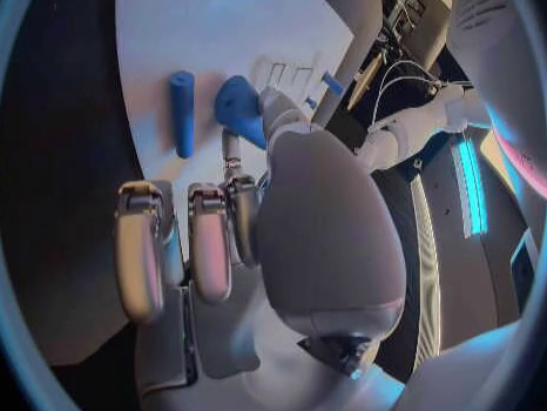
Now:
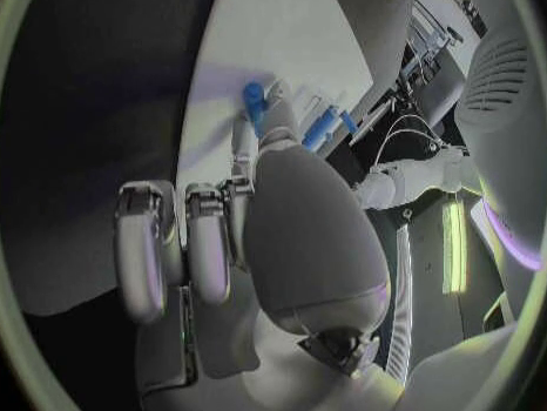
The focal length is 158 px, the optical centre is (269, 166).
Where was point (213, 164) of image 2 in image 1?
[184, 172]
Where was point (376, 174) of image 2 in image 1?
[375, 133]
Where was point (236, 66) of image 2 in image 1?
[164, 66]
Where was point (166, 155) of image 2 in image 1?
[130, 179]
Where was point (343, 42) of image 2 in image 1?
out of view
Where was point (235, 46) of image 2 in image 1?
[154, 47]
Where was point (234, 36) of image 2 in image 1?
[149, 38]
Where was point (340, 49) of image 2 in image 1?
[296, 5]
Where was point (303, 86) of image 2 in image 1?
[260, 58]
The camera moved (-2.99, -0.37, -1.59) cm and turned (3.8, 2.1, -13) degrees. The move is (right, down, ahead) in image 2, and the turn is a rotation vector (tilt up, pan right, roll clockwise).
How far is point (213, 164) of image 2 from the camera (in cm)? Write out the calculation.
Match in image 1: (184, 172)
Lens distortion: too large to triangulate
Depth by eye ≈ 15.1 cm
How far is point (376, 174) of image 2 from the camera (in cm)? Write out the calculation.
Match in image 1: (375, 133)
Lens distortion: too large to triangulate
Depth by eye ≈ 40.9 cm
